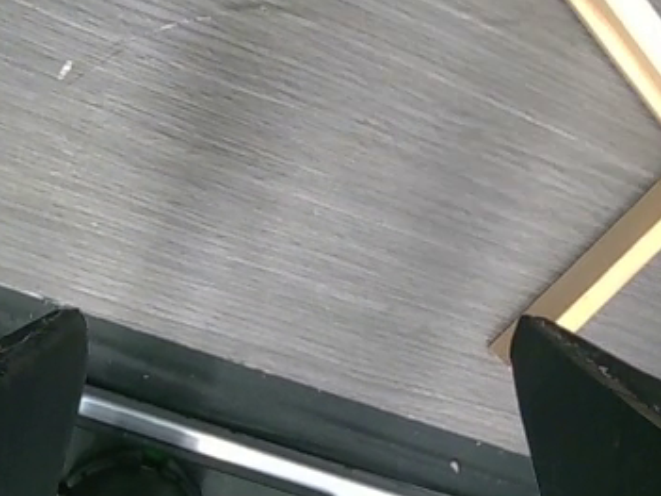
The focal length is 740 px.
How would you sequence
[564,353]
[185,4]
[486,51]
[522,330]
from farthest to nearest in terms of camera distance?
[486,51]
[185,4]
[522,330]
[564,353]

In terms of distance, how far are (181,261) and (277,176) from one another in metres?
0.057

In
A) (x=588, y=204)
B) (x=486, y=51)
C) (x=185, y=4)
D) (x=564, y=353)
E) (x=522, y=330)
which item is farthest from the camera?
(x=588, y=204)

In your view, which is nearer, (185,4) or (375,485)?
(185,4)

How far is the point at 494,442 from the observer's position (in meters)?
0.377

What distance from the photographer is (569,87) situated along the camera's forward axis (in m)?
0.336

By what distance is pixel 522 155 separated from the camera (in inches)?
13.39

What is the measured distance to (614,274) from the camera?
0.339 metres

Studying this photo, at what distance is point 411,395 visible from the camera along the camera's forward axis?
0.362m

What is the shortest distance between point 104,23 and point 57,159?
0.059 m

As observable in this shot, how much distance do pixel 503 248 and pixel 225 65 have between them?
6.05 inches

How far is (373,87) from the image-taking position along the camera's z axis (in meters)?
0.320

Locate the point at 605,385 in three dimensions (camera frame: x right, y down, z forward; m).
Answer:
(0.038, 0.019, 0.104)

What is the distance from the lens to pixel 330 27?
31.0 centimetres

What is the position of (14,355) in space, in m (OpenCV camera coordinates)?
(-0.049, 0.017, 0.113)

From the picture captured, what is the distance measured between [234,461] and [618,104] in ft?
0.805

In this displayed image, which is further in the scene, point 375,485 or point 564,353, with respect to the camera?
point 375,485

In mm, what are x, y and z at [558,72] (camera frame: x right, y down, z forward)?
(103, -79, 333)

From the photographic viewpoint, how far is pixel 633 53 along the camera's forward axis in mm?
311

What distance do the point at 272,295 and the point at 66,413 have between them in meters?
0.202

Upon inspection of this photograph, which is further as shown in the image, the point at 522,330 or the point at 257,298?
the point at 257,298

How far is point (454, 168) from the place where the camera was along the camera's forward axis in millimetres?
336

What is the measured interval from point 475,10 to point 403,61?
3.8 centimetres
